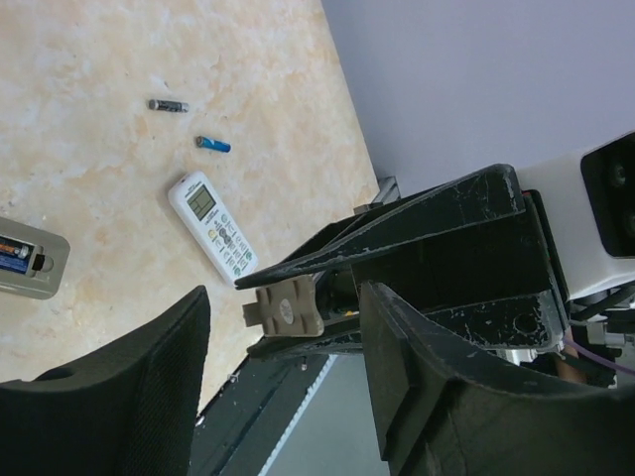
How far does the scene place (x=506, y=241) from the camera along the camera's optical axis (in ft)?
0.600

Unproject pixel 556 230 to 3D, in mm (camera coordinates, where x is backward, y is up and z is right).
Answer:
(-182, 3, 98)

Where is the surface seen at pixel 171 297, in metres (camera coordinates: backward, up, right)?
(-0.413, -0.058, -0.144)

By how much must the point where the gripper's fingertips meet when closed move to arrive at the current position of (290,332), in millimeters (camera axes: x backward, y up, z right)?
(-32, -21, -2)

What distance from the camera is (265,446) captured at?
50.5 cm

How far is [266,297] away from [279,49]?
490mm

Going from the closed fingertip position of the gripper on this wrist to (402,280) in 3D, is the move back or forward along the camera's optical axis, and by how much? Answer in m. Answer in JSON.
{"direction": "forward", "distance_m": 0.063}

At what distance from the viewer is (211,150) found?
469 mm

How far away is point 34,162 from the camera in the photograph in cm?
31.5

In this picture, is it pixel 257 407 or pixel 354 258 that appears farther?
pixel 257 407

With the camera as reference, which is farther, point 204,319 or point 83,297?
point 83,297

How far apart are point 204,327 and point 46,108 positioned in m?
0.296

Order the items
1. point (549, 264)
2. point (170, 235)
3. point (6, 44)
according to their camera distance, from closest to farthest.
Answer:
point (549, 264), point (6, 44), point (170, 235)

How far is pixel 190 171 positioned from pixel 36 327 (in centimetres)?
20.9

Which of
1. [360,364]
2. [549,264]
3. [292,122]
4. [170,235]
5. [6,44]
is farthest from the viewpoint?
[360,364]

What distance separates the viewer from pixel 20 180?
306mm

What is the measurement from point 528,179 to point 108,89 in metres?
0.348

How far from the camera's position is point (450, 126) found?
2.493ft

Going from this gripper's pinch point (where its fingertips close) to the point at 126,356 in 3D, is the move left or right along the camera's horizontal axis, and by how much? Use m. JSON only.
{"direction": "left", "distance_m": 0.028}

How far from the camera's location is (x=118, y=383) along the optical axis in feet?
0.217

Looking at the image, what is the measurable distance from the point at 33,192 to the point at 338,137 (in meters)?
0.485

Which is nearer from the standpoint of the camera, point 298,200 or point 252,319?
point 252,319

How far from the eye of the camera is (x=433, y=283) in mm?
203

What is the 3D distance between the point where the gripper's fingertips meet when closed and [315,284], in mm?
30

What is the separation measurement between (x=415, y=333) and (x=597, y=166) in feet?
0.363

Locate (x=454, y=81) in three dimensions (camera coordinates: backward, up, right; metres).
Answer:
(-0.717, 0.257, 0.225)

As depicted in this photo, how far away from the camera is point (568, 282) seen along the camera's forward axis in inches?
7.18
